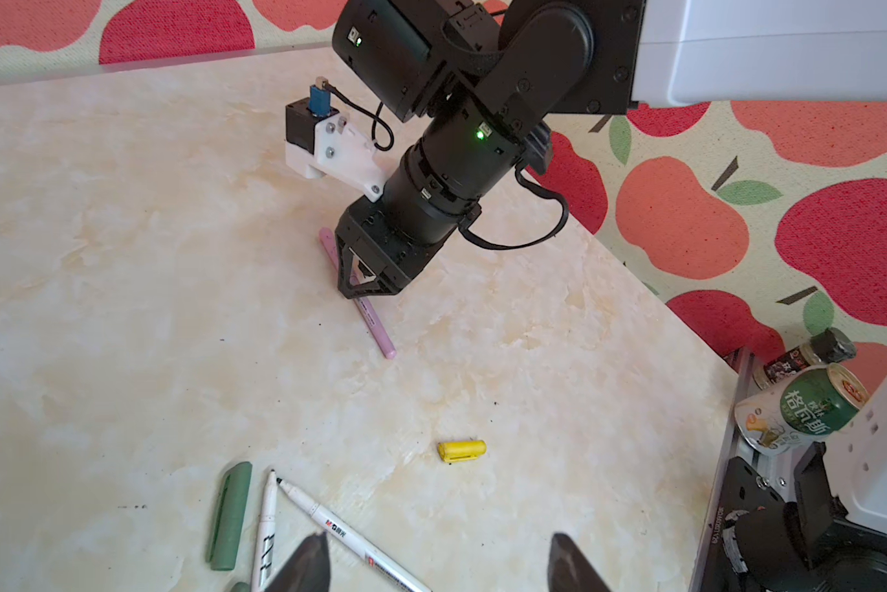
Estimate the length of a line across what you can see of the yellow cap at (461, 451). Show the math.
True span ≈ 4.2 cm
Endpoints: (438, 453), (487, 449)
Span in pixels = √((487 - 438)² + (453 - 449)²) = 49 px
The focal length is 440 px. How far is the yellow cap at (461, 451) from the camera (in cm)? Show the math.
Distance from the camera = focal length · true span / span in pixels = 440 · 4.2 / 49 = 37.7 cm
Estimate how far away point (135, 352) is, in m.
0.305
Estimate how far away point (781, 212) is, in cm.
54.6
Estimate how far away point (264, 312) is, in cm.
36.0
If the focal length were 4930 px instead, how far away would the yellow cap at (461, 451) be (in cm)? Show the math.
Distance from the camera = focal length · true span / span in pixels = 4930 · 4.2 / 49 = 422.6 cm
